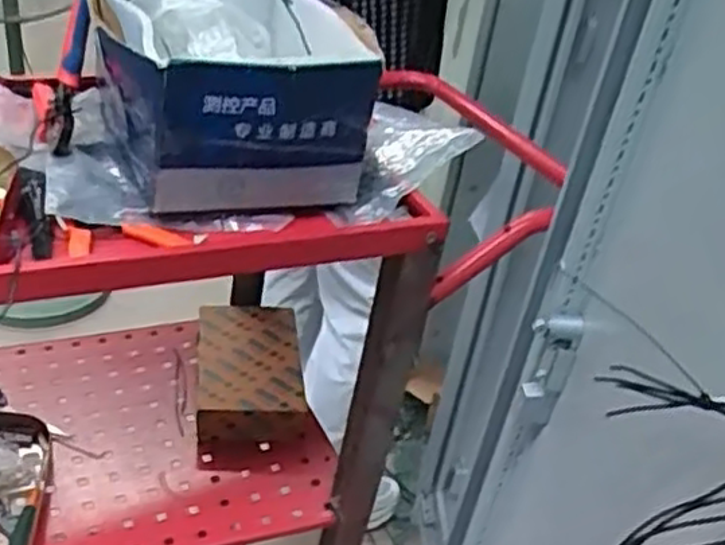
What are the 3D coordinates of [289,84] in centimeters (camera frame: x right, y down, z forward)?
(-6.2, -15.6, 72.5)

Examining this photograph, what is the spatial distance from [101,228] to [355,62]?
26.0cm

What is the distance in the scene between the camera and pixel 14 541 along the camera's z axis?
0.844 m

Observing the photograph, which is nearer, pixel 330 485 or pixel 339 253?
pixel 339 253

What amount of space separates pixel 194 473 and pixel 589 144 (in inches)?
22.20

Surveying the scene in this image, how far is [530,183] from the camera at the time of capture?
1.246 m

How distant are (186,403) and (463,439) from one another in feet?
2.121

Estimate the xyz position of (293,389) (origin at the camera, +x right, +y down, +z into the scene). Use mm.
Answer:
(-87, 148, 1068)

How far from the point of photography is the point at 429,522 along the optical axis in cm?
156.2

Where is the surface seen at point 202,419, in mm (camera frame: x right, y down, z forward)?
(-196, 179, 1021)

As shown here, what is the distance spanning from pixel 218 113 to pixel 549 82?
0.634 meters

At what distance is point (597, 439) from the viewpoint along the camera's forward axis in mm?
760

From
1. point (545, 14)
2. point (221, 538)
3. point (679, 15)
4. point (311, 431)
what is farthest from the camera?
point (545, 14)

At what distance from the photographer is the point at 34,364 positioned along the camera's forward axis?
1092mm

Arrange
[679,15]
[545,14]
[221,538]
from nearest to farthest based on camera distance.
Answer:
1. [679,15]
2. [221,538]
3. [545,14]

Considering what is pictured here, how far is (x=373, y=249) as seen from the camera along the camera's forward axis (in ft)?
2.513

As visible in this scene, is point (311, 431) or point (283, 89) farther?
point (311, 431)

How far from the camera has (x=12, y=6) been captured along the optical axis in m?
1.969

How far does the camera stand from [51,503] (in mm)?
901

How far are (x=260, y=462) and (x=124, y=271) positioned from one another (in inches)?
16.85

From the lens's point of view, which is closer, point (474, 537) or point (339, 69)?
point (339, 69)

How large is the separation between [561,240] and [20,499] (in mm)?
627

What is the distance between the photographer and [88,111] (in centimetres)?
87.3
